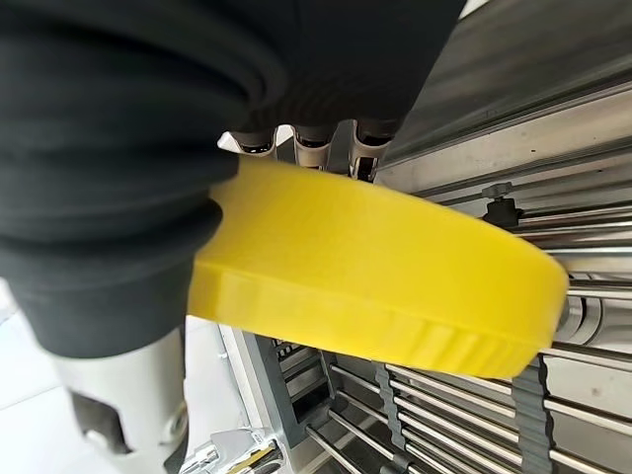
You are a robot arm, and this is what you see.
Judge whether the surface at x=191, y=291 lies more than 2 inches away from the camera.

Yes

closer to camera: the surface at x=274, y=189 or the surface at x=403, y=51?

The surface at x=403, y=51

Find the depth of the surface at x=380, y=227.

3.7 inches

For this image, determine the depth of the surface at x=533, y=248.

4.0 inches

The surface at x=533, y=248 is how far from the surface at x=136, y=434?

4.9 inches

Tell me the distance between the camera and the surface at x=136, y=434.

2.8 inches

